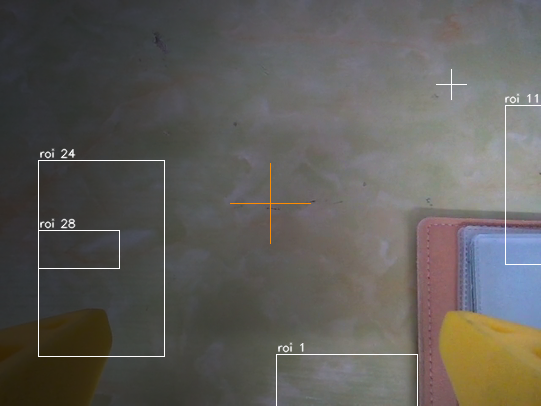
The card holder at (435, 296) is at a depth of 14 centimeters.
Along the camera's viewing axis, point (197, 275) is 14 centimeters out.
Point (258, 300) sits 14 centimeters from the camera.
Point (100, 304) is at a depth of 13 centimeters.
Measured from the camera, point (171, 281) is 14 centimeters away.
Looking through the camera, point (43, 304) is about 13 centimeters away.
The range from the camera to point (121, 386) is 13 centimeters.
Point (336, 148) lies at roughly 14 centimeters from the camera.
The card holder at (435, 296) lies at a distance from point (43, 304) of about 16 centimeters.
